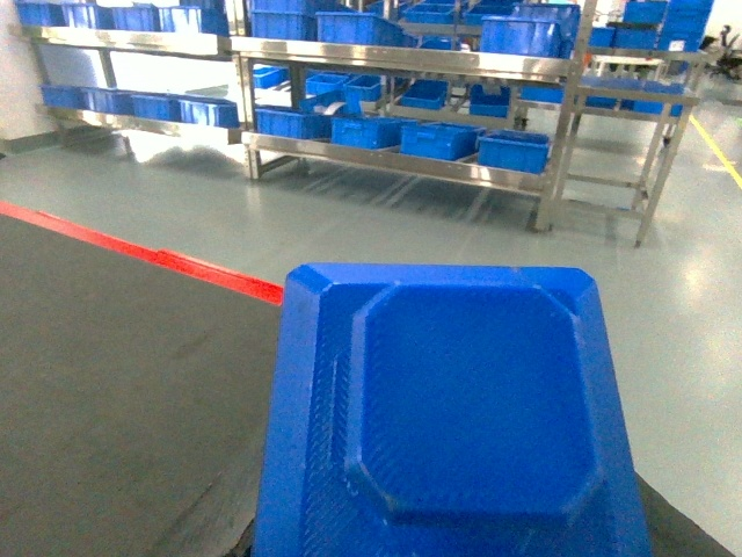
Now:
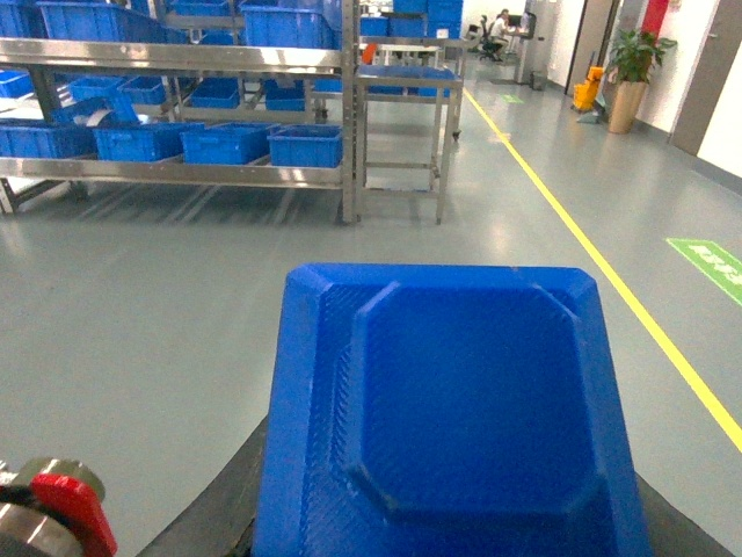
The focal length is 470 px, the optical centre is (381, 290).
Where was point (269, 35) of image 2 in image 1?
[503, 43]
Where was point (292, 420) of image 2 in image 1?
on the gripper
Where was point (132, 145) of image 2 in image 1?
[360, 134]
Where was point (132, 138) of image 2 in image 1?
[361, 128]
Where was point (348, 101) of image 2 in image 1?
[566, 110]
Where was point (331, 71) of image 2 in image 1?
[556, 80]
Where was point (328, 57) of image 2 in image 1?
[556, 66]
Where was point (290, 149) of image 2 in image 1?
[499, 151]
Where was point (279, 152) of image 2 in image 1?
[488, 153]
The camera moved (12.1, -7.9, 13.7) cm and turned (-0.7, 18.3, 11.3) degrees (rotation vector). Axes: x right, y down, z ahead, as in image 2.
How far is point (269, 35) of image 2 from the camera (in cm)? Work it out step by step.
Same point in image 1: (503, 43)
Lens distortion: small
With the camera's turn undone = (503, 43) rotated by (0.7, -18.3, -11.3) degrees = (301, 35)
Disparity in x = 301 - 269 = 32 px
Pixels from centre = 301 - 381 = -80 px
Depth = (focal length · move right - pixels from centre · move ahead) / disparity = (470 · 12.1 - (-80) · 13.7) / 32 = (5687 - (-1096)) / 32 = 6783 / 32 = 212.0 cm
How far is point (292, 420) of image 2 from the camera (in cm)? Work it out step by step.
Same point in image 1: it moves with the camera, so can't triangulate
Depth by eye ≈ 6.2 cm
